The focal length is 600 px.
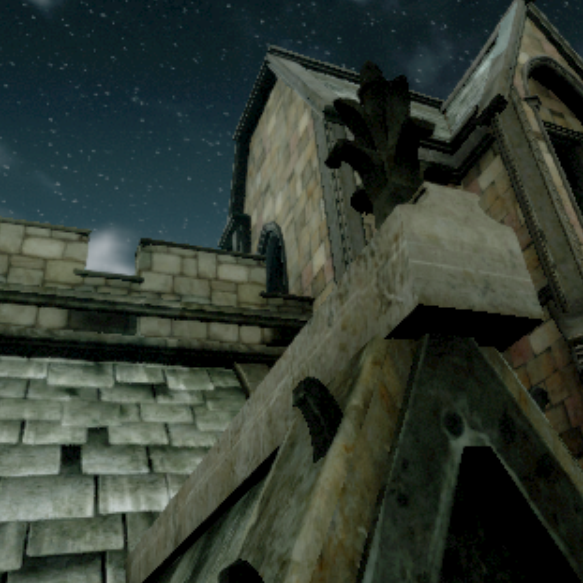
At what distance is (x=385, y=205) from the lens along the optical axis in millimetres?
2048

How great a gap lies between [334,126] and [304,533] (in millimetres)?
10524

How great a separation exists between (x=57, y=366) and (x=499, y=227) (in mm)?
8558

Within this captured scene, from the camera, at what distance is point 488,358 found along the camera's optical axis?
70.2 inches

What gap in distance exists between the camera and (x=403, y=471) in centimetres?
144

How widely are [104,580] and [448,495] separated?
16.4ft

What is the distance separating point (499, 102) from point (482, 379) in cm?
1027

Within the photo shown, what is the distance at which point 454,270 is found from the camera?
1653 mm

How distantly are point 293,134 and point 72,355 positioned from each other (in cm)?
709

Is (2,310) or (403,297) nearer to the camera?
(403,297)

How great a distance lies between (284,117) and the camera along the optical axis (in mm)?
14783

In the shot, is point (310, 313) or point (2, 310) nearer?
point (2, 310)

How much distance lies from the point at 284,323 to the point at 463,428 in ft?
30.7

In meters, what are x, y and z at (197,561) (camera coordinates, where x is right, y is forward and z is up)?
(-0.45, 3.24, -1.38)

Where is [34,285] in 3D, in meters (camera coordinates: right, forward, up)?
(-3.72, 9.69, 0.11)

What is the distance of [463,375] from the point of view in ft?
5.43

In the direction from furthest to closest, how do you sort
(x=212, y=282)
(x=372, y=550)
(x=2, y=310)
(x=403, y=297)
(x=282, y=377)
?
(x=212, y=282), (x=2, y=310), (x=282, y=377), (x=403, y=297), (x=372, y=550)

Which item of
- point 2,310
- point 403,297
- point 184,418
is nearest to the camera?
point 403,297

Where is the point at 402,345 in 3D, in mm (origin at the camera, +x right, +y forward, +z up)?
(325, 1696, -153)

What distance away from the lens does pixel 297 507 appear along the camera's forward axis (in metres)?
1.55

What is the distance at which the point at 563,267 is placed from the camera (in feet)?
29.3

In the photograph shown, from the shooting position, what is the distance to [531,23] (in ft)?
43.7

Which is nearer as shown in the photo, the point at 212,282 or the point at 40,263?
the point at 40,263
